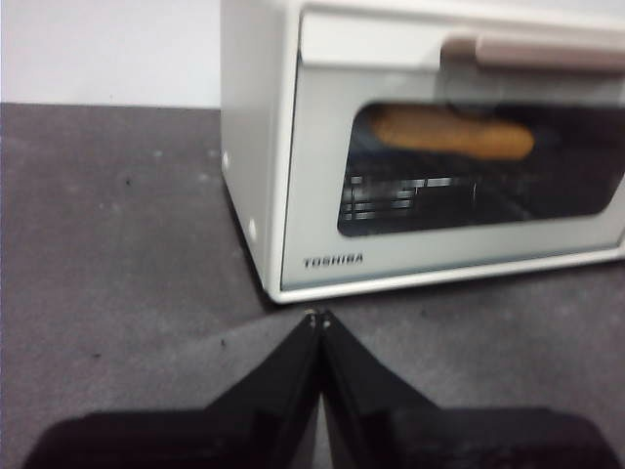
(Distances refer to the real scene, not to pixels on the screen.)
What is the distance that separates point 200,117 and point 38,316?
0.419 meters

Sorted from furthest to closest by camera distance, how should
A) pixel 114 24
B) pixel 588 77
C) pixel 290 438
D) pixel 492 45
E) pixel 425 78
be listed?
pixel 114 24 → pixel 588 77 → pixel 425 78 → pixel 492 45 → pixel 290 438

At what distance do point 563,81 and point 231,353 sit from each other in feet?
0.823

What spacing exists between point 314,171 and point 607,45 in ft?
0.563

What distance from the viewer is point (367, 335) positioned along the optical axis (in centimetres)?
29.6

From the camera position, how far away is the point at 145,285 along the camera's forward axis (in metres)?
0.315

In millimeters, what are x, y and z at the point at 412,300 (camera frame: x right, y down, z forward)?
(70, 49, 333)

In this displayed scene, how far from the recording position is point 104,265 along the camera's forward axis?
32.9 centimetres

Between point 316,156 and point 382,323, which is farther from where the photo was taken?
point 382,323

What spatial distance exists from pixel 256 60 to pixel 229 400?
20.9cm

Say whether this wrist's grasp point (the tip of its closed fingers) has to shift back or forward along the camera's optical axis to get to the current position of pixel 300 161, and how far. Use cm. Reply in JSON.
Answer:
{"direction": "forward", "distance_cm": 10.9}

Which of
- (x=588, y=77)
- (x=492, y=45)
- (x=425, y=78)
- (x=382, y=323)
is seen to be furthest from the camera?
(x=382, y=323)

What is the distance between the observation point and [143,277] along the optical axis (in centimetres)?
32.2

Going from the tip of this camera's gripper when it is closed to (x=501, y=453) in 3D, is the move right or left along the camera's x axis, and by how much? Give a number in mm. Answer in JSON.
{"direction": "right", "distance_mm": 20}

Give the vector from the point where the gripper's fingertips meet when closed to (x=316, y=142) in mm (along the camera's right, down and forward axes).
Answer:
(-3, -78, 106)

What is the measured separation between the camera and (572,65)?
0.721ft

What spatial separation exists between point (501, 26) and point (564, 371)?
0.213 meters

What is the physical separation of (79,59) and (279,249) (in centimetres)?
51.5

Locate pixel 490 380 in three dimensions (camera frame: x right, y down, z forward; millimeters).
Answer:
(105, 90, 274)

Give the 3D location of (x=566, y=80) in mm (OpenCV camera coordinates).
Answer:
(141, -88, 255)

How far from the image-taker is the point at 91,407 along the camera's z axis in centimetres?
23.0

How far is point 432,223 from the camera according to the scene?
11.41 inches

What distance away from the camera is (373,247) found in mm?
285

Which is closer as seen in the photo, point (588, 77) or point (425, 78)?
point (425, 78)

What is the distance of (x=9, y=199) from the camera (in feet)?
1.284

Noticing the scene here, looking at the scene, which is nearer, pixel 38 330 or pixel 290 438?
pixel 290 438

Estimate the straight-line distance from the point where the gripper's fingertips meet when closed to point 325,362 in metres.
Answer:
0.016
